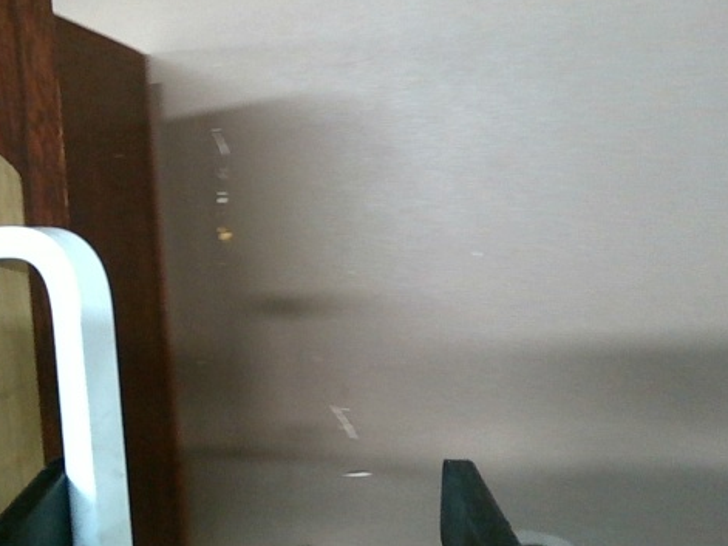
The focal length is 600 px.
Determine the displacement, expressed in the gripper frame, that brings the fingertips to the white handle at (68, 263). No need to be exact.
42mm left / 61mm up / 26mm back.
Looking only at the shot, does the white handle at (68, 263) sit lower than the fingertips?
No.
